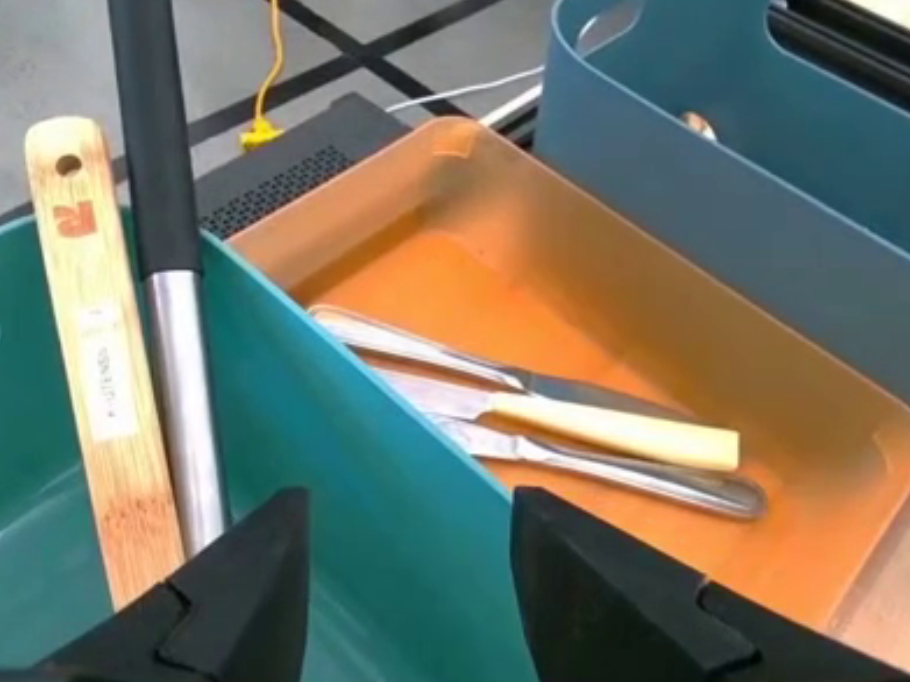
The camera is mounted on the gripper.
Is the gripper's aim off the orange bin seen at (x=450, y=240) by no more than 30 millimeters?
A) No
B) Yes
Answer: A
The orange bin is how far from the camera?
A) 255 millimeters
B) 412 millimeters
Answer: B
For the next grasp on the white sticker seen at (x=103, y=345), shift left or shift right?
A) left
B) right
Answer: A
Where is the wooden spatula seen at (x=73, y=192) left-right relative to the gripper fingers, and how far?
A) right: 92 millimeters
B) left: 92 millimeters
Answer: B
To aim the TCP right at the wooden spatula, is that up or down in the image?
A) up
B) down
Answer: A
